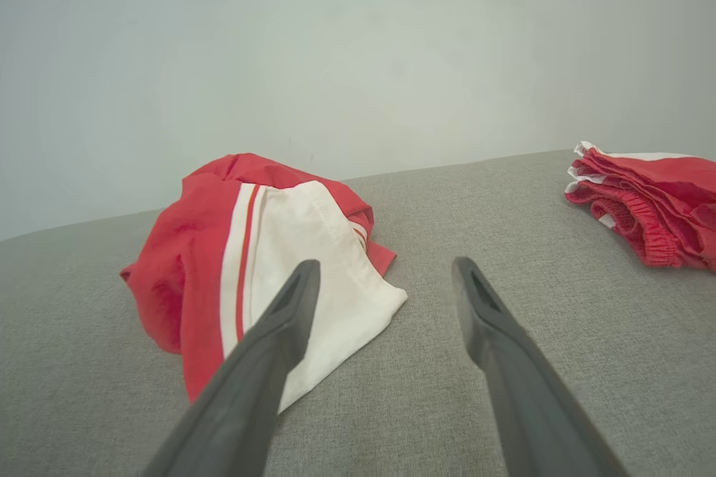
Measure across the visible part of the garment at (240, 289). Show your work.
Actual span ≈ 17.4 cm
Endpoints: (161, 347), (361, 201)
Apparent span = √((361 - 161)² + (347 - 201)²) = 248 px
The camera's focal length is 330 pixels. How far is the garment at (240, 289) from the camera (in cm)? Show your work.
Depth = focal length × actual span / apparent span = 330 × 17.4 / 248 = 23.2 cm
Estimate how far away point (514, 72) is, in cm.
56.6
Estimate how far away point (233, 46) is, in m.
0.531
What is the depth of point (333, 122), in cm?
59.9
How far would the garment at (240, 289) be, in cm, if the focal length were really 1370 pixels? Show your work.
Depth = focal length × actual span / apparent span = 1370 × 17.4 / 248 = 96.1 cm
